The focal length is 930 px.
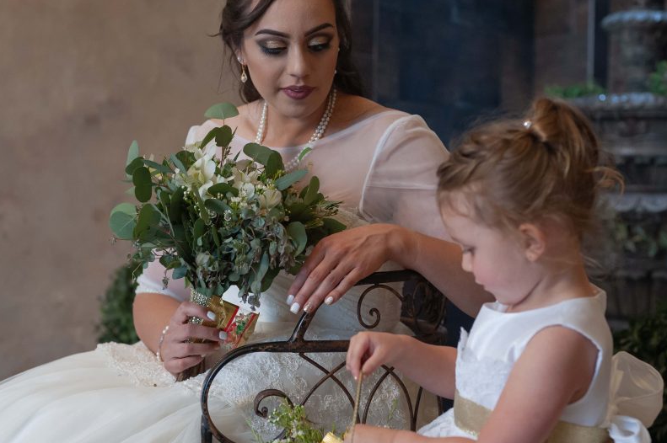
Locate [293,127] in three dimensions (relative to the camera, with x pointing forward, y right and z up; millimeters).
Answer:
(2492, -105, 251)

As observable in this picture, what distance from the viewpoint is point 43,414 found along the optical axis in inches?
78.6

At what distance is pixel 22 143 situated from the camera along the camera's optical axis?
4.30 meters

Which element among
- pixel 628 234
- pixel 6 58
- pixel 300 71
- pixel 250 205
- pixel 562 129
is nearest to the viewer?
pixel 562 129

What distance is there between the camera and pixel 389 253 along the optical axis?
203cm

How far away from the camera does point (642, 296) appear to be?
17.5 feet

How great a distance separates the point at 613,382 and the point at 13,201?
3.36m

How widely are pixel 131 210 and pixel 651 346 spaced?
5.89 feet

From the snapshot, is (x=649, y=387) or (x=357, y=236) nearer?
(x=649, y=387)

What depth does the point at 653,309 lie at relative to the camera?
17.4ft

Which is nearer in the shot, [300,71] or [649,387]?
[649,387]

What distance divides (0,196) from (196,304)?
8.60ft

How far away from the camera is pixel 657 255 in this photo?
512 centimetres

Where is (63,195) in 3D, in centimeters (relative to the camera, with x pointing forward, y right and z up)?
(440, -126, 12)

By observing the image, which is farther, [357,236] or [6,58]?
[6,58]

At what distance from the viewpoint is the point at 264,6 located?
89.2 inches

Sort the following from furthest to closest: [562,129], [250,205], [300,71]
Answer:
[300,71] > [250,205] > [562,129]

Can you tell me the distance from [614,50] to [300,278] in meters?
5.26

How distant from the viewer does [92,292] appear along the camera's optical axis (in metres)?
4.48

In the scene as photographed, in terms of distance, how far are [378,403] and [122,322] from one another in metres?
2.24

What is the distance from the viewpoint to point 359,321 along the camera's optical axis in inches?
82.2

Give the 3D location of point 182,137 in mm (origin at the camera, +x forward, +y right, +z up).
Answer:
(4449, -715, 398)

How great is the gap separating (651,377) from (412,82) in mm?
4253
